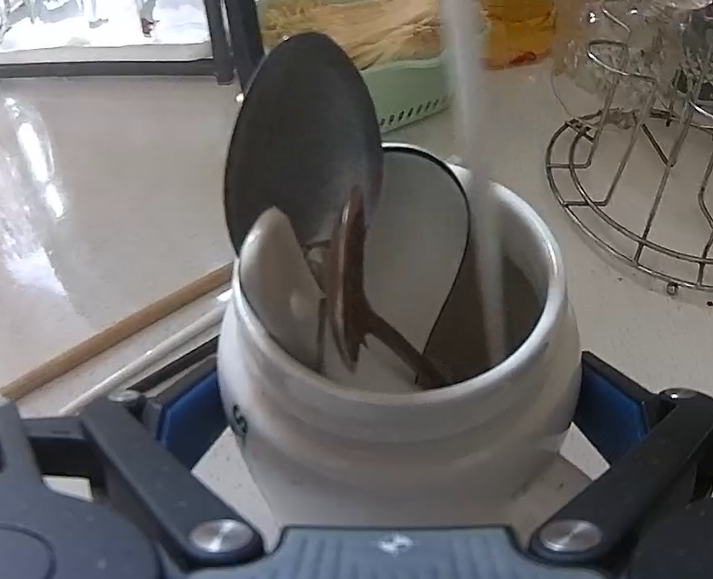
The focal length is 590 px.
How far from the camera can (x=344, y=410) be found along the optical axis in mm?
89

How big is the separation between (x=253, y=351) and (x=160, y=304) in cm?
19.4

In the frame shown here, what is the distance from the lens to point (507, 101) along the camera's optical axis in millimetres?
386

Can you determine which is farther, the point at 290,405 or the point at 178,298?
the point at 178,298

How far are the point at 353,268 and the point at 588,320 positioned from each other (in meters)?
0.186

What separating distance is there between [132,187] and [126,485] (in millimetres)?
306

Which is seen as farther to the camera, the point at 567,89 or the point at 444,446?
the point at 567,89

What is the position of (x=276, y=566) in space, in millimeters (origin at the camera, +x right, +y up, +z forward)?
(-8, -29, 56)

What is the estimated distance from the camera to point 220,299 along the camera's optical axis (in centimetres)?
28.2

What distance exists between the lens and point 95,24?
1.555 feet

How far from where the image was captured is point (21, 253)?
311 mm

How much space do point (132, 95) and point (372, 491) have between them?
0.411 metres

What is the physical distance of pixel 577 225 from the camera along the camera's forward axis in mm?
301

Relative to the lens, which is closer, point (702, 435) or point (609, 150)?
point (702, 435)

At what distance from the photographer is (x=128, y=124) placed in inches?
15.42

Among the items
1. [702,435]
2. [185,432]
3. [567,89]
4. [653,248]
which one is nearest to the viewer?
[702,435]

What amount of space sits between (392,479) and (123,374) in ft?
0.632

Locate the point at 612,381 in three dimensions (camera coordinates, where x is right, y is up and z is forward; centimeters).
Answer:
(4.8, -1.8, 10.5)

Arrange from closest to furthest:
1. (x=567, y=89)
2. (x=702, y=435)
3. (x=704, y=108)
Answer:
(x=702, y=435) < (x=704, y=108) < (x=567, y=89)

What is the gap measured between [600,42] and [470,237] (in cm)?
24.0

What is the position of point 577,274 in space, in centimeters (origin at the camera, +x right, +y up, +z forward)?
(10.9, 0.6, 28.0)

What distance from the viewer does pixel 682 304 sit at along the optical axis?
0.854 feet

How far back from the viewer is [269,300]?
0.099 metres
